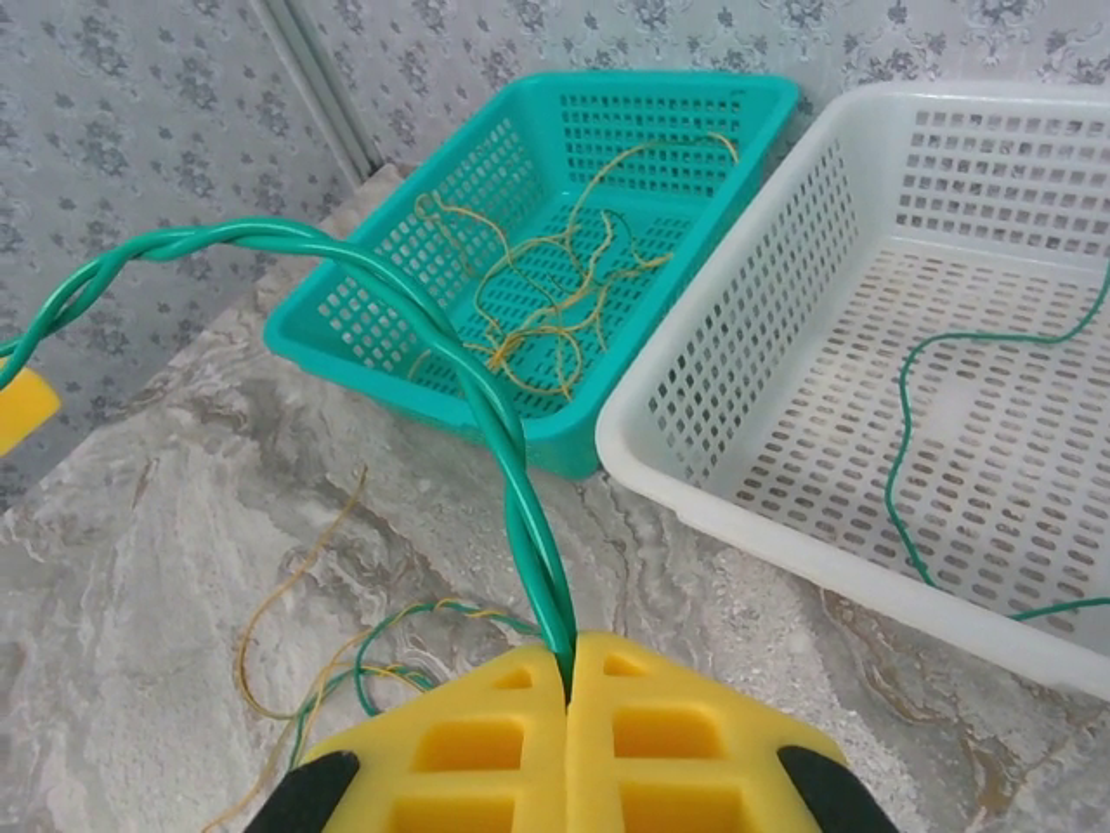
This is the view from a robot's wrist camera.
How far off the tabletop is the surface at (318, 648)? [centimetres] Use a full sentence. The surface at (318, 648) is 0.0 centimeters above the tabletop.
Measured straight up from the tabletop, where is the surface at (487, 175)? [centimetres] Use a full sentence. Relative to the tabletop, the height of the surface at (487, 175) is 6.6 centimeters.
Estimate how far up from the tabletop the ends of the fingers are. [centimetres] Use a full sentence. The tool tip's height over the tabletop is 26.7 centimeters.
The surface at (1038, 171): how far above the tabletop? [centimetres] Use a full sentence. Measured up from the tabletop, the surface at (1038, 171) is at 6.3 centimeters.
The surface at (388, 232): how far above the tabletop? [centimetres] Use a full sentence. Relative to the tabletop, the height of the surface at (388, 232) is 9.4 centimeters.
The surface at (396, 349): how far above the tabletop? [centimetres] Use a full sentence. The surface at (396, 349) is 2.3 centimeters above the tabletop.
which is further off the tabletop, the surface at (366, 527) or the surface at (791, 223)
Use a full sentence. The one that's higher is the surface at (791, 223).
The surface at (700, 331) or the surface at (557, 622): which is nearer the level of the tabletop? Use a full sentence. The one that's lower is the surface at (700, 331).
